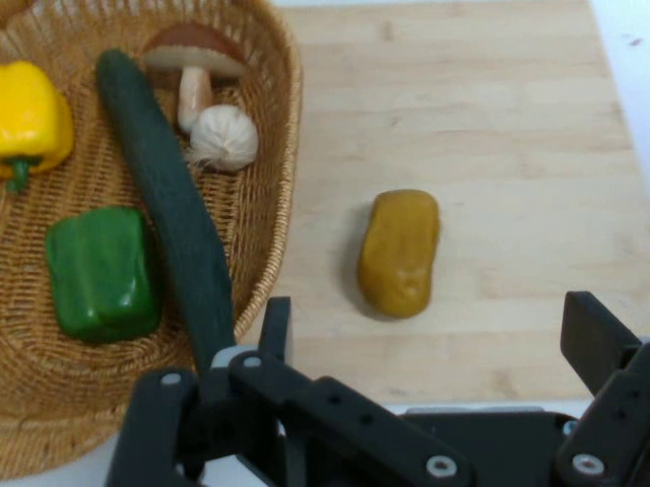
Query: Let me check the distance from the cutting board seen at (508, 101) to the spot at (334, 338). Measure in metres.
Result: approx 0.254 m
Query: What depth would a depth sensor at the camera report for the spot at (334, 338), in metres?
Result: It's 0.428 m away.
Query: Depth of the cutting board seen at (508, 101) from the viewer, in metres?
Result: Close to 0.519 m.
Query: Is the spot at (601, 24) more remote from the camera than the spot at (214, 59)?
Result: Yes.
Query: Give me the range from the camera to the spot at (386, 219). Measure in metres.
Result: Estimated at 0.421 m.
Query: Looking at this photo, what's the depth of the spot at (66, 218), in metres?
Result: The depth is 0.391 m.
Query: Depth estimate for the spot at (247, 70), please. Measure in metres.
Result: About 0.503 m from the camera.
